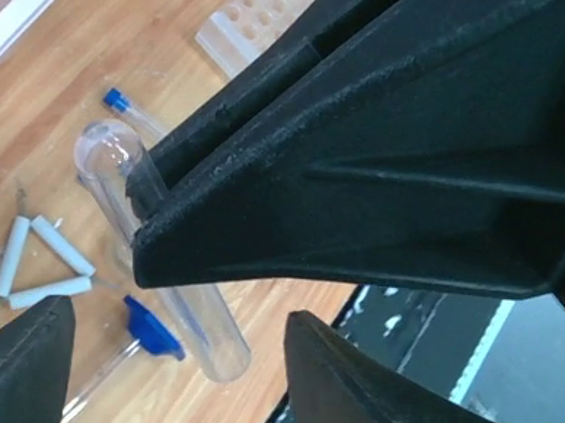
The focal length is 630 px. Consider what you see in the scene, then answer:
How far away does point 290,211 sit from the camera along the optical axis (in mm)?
114

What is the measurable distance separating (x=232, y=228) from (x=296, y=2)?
471 millimetres

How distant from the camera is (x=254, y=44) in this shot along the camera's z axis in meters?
0.517

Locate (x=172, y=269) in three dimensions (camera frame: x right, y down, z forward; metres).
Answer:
(-0.021, 0.011, 0.115)

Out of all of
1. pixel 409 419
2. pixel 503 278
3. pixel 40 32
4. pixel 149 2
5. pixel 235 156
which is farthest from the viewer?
pixel 149 2

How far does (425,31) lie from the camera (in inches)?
3.78

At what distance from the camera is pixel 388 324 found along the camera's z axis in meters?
0.535

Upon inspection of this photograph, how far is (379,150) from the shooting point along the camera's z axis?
0.363 feet

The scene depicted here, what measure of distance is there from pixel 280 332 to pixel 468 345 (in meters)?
0.180

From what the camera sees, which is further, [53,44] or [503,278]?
[53,44]

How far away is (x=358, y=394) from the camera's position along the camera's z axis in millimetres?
91

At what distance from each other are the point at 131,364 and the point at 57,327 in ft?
1.065

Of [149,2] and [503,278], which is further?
[149,2]

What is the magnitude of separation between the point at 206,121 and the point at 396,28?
0.118 feet

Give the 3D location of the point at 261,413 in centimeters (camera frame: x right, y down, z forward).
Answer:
(-1.7, 15.1, 46.7)

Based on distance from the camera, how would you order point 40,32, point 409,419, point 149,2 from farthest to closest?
point 149,2
point 40,32
point 409,419

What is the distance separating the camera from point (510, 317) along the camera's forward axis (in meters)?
0.596

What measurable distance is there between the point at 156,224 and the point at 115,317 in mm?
341

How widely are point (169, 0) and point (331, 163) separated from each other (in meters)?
0.426

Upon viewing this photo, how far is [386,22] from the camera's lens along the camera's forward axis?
0.333 ft

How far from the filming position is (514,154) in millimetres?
119

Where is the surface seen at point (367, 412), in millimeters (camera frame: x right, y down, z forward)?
(11, 27, 86)
